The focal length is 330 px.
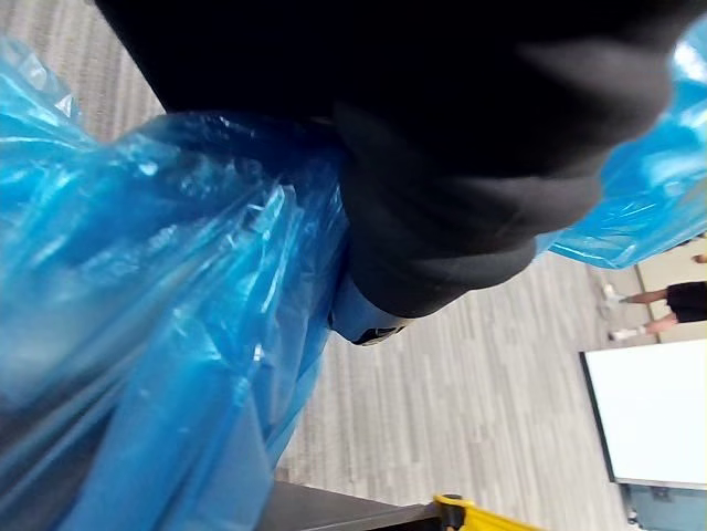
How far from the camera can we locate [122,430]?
7.3cm

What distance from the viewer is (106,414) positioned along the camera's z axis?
75 mm

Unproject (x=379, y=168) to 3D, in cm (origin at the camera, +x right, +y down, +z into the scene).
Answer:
(0.3, -1.8, 5.5)

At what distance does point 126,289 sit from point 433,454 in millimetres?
1125

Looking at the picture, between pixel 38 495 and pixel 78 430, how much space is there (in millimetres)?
14

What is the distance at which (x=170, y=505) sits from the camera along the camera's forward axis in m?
0.068

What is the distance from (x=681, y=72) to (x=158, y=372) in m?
0.170

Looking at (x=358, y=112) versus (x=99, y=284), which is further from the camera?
(x=99, y=284)

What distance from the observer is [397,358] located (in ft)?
3.328

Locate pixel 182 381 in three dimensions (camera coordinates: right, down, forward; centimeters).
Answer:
(-4.0, 2.4, 7.6)

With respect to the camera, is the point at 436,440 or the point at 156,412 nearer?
the point at 156,412

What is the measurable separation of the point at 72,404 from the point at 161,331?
0.025 meters

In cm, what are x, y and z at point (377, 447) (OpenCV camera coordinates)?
(4.3, 45.9, 90.0)

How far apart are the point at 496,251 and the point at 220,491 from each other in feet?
0.241

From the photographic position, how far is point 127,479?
0.068 metres

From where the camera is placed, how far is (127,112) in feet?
2.111

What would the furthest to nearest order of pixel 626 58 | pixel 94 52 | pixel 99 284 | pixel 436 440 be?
1. pixel 436 440
2. pixel 94 52
3. pixel 99 284
4. pixel 626 58

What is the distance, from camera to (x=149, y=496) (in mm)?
68

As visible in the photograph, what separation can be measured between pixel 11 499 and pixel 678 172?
179 mm

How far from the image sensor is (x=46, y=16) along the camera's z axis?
581 mm

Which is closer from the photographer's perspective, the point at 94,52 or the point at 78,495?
the point at 78,495

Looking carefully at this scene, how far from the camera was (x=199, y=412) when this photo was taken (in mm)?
76

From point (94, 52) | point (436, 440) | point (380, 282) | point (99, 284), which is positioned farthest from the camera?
point (436, 440)
